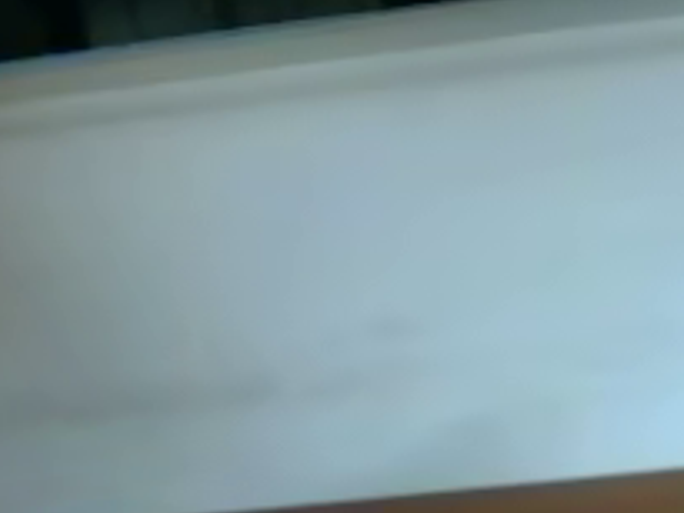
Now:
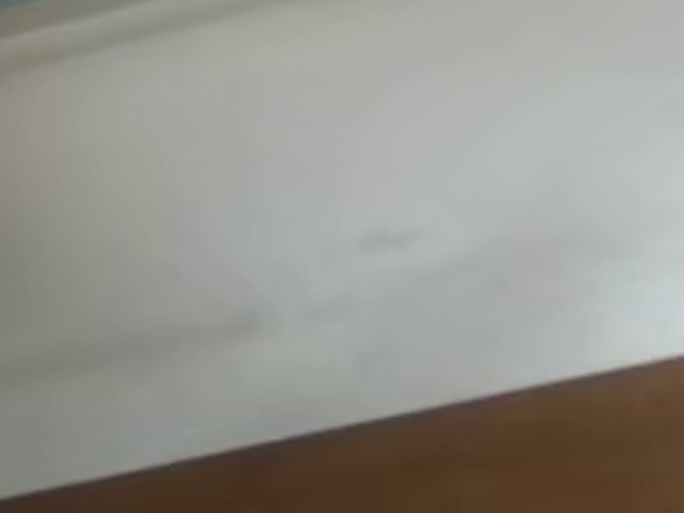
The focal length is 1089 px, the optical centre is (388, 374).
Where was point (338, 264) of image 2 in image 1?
[339, 346]
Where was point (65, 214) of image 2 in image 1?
[88, 269]
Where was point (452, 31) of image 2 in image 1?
[472, 144]
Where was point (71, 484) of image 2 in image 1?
out of view
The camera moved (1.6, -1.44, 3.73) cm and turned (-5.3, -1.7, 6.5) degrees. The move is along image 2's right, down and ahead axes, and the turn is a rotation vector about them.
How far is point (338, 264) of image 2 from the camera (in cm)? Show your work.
In image 1: (339, 346)
Lens distortion: small
Without the rotation = (339, 346) rotated by (5.3, 1.7, -6.5) degrees = (362, 249)
Parallax in x = 362 - 338 = 24 px
Pixels from centre = 362 - 388 = -26 px
Depth = (focal length * move right - pixels from centre * move ahead) / parallax = (1089 * 1.6 - (-26) * 3.73) / 24 = (1742.4 - (-96.98)) / 24 = 1839.38 / 24 = 76.6 cm
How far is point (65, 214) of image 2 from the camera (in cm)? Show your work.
In image 1: (88, 269)
Lens distortion: small
Without the rotation = (88, 269) rotated by (5.3, 1.7, -6.5) degrees = (103, 201)
Parallax in x = 103 - 65 = 38 px
Pixels from centre = 103 - 388 = -285 px
Depth = (focal length * move right - pixels from centre * move ahead) / parallax = (1089 * 1.6 - (-285) * 3.73) / 38 = (1742.4 - (-1063.05)) / 38 = 2805.45 / 38 = 73.8 cm
